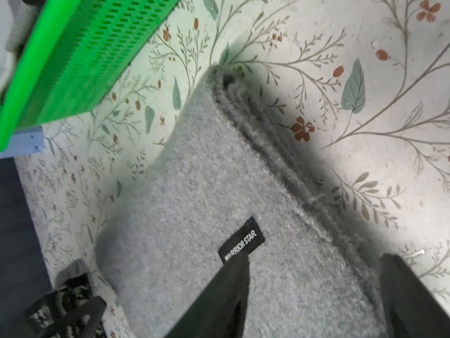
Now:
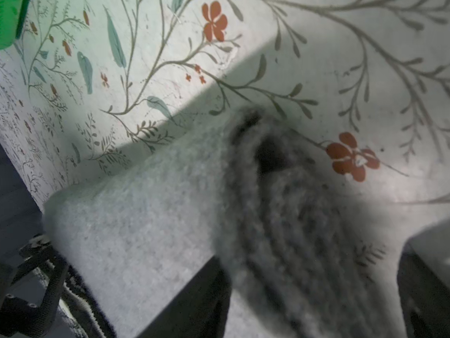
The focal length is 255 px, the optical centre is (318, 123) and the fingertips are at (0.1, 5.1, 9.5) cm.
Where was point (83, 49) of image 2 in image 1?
[151, 103]
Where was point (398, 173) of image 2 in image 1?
[322, 131]
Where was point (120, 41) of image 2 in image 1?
[180, 94]
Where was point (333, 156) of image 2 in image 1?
[294, 131]
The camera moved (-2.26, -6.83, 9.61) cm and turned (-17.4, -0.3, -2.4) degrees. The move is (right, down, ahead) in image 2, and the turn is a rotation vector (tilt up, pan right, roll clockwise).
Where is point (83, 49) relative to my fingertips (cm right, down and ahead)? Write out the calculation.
Same point in image 1: (151, 103)
Lens distortion: small
Without the rotation = (151, 103) rotated by (17.4, 0.3, 2.4) degrees = (143, 13)
Parallax in x = 143 − 83 = 60 px
Pixels from centre = 143 − 318 = -175 px
Depth = (focal length × move right − pixels from centre × move ahead) / parallax = (255 × (-2.26) − (-175) × 9.61) / 60 = (-576.3 − (-1681.75)) / 60 = 1105.45 / 60 = 18.4 cm
Right of the camera ≈ -17.0 cm
Down from the camera ≈ -4.9 cm
From the fingertips = (right, down, depth) − fingertips = (-17.0, -4.9, 18.4) − (0.1, 5.1, 9.5) = (-17.1, -10.0, 8.9) cm
Would closing now pinch that exact spot? no
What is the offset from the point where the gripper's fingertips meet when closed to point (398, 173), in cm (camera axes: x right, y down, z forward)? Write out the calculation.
Same point in image 1: (322, 131)
Lens distortion: small
Without the rotation = (322, 131) rotated by (17.4, 0.3, 2.4) degrees = (325, 52)
Parallax in y = 52 − 173 = -121 px
Pixels from centre = 52 − 123 = -71 px
Depth = (focal length × move down − pixels from centre × move ahead) / parallax = (255 × (-6.83) − (-71) × 9.61) / (-121) = (-1741.65 − (-682.31)) / (-121) = -1059.34 / (-121) = 8.8 cm
Right of the camera = (x − centre x) × depth / focal length = (398 − 318) × 8.8 / 255 = 2.8 cm
Down from the camera = (y − centre y) × depth / focal length = (173 − 123) × 8.8 / 255 = 1.7 cm
From the fingertips = (right, down, depth) − fingertips = (2.8, 1.7, 8.8) − (0.1, 5.1, 9.5) = (2.7, -3.4, -0.7) cm
Would closing now pinch that exact spot? no
